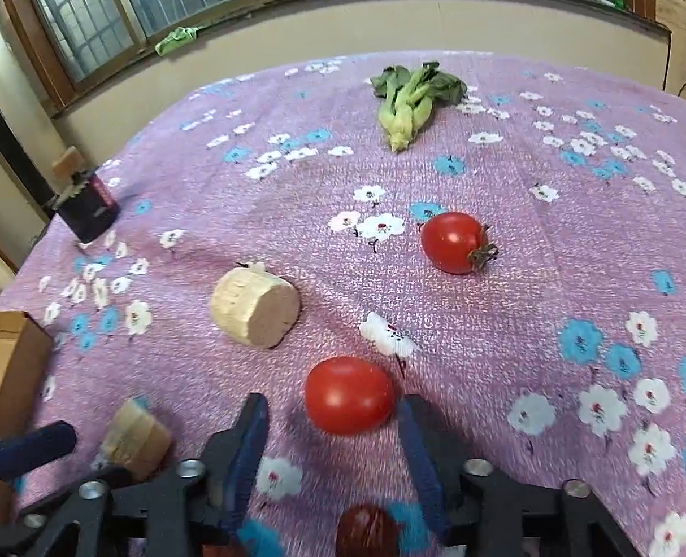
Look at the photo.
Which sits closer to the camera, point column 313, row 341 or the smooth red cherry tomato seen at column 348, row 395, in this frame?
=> The smooth red cherry tomato seen at column 348, row 395
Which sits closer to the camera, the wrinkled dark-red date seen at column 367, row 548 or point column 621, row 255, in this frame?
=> The wrinkled dark-red date seen at column 367, row 548
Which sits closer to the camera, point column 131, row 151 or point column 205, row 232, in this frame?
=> Point column 205, row 232
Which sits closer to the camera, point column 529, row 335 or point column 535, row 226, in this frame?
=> Point column 529, row 335
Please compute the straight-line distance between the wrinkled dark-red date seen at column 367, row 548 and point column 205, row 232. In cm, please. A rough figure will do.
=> 22 centimeters
